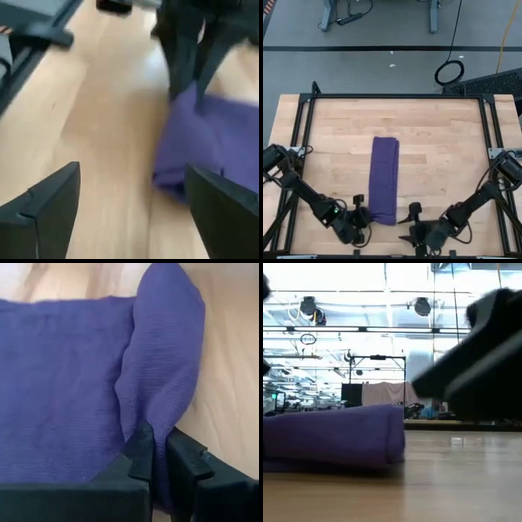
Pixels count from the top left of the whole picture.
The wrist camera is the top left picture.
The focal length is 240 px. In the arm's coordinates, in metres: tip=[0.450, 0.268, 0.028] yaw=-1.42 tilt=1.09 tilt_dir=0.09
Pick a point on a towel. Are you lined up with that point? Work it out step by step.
Towel: pixel (246, 155)
Going straight down, the gripper lands at: (121, 204)
Error right in the picture ~ 0.101 m
Error up in the picture ~ 0.048 m
Picture right, in the arm's axes = (cos(yaw), sin(yaw)) = (cos(-1.42), sin(-1.42)) = (0.150, -0.989)
Picture up, in the arm's axes = (-sin(yaw), cos(yaw)) = (0.989, 0.150)
Move = error right * picture right + error up * picture up = 0.101 * (0.150, -0.989) + 0.048 * (0.989, 0.150) = (0.063, -0.093) m
Goal = tip + move = (0.450, 0.268) + (0.063, -0.093) = (0.513, 0.175) m
Length of the move = sqrt(0.063**2 + (-0.093)**2) = 0.112 m
Lined up (within 0.02 m)? 0.112 >= 0.02, so no
